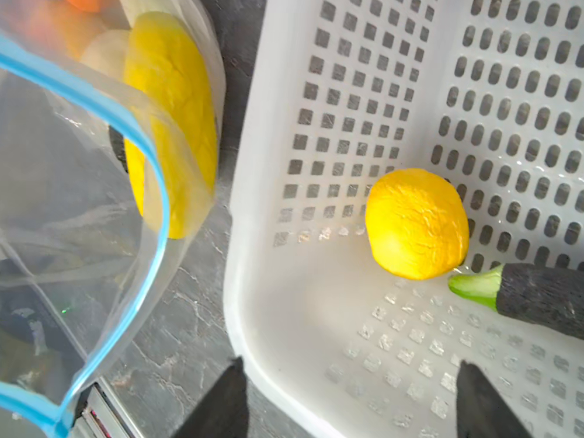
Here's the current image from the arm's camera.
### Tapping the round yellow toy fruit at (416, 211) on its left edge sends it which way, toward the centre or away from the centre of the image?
Away from the centre

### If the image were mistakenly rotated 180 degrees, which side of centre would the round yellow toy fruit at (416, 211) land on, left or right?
Left

